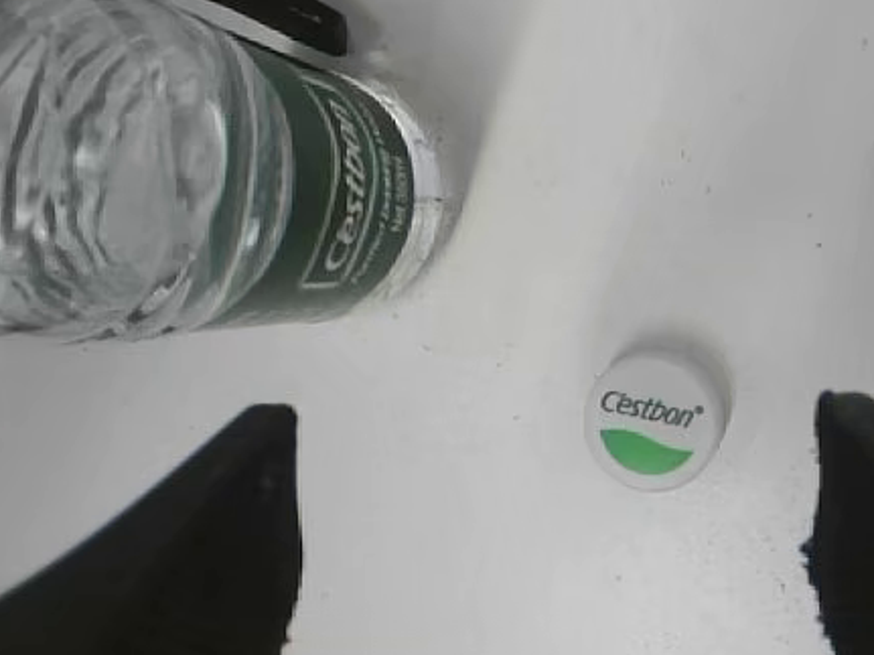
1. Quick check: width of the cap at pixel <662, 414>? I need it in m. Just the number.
0.03
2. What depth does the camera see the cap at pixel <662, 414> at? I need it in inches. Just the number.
9
